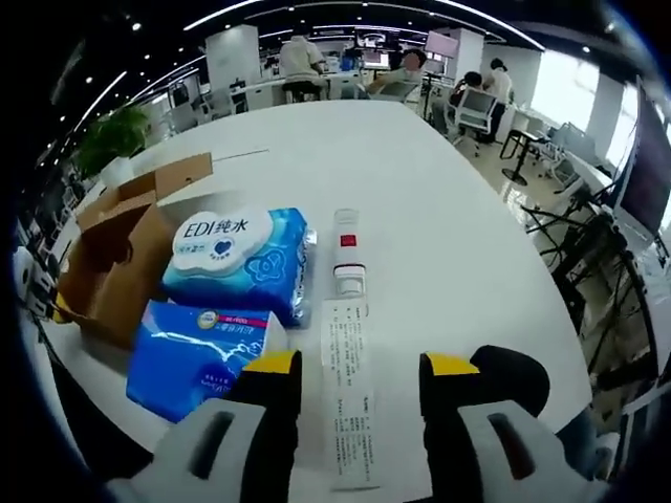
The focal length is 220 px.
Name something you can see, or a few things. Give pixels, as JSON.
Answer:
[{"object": "long white tube", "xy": [349, 377]}]

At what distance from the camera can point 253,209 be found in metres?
0.188

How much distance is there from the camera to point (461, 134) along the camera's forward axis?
236.1cm

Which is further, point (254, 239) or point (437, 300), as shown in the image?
point (437, 300)

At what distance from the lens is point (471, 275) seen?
22.3cm

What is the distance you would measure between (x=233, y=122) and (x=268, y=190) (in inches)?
27.10

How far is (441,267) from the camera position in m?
0.229

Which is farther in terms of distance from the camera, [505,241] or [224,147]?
[224,147]

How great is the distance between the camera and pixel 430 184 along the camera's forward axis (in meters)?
0.338

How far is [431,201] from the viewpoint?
0.307 m

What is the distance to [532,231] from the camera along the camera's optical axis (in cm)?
146.2

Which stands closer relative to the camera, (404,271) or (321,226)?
(404,271)

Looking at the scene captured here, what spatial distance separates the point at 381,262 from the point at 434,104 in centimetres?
324.9

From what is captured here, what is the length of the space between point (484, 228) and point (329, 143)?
366 mm

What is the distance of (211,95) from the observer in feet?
6.529

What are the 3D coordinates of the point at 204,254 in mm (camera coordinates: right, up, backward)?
(-125, 2, -158)

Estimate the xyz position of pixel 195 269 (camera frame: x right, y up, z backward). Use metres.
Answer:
(-0.131, -0.012, -0.151)

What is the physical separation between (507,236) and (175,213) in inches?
21.72
